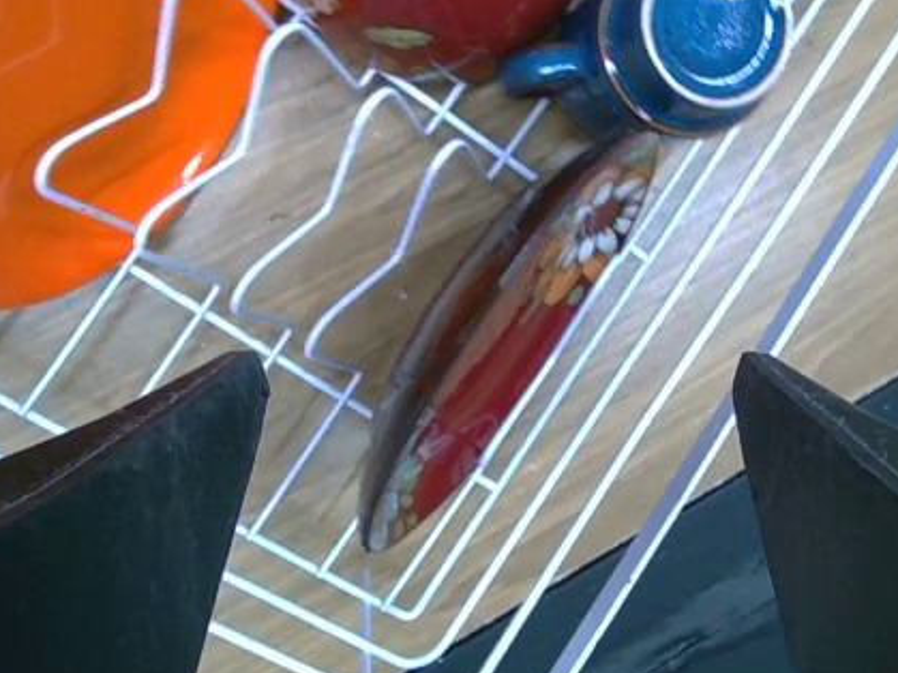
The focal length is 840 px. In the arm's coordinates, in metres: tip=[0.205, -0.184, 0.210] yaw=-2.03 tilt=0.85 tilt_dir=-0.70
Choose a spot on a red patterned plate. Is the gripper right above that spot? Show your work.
Red patterned plate: pixel (476, 393)
Where the gripper would land: (441, 325)
Gap right in the image ≈ 0.019 m
Gap up in the image ≈ -0.029 m
Image right, in the arm's axes = (cos(yaw), sin(yaw)) = (cos(-2.03), sin(-2.03)) = (-0.443, -0.896)
Image up, in the arm's axes = (-sin(yaw), cos(yaw)) = (0.896, -0.443)
Move = gap right × image right + gap up × image up = 0.019 × (-0.443, -0.896) + (-0.029) × (0.896, -0.443) = (-0.034, -0.004) m
New position = tip + move = (0.205, -0.184) + (-0.034, -0.004) = (0.171, -0.188) m
Length of the move = √((-0.034)² + (-0.004)²) = 0.034 m
Lined up (within 0.02 m)? 0.034 ≥ 0.02, so no
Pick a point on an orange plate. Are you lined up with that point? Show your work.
Orange plate: pixel (16, 35)
Where the gripper would land: (441, 325)
Gap right in the image ≈ -0.101 m
Gap up in the image ≈ 0.073 m
Image right, in the arm's axes = (cos(yaw), sin(yaw)) = (cos(-2.03), sin(-2.03)) = (-0.443, -0.896)
Image up, in the arm's axes = (-sin(yaw), cos(yaw)) = (0.896, -0.443)
Move = gap right × image right + gap up × image up = -0.101 × (-0.443, -0.896) + 0.073 × (0.896, -0.443) = (0.110, 0.058) m
New position = tip + move = (0.205, -0.184) + (0.110, 0.058) = (0.315, -0.126) m
Length of the move = √(0.110² + 0.058²) = 0.124 m
Lined up (within 0.02 m)? 0.124 ≥ 0.02, so no
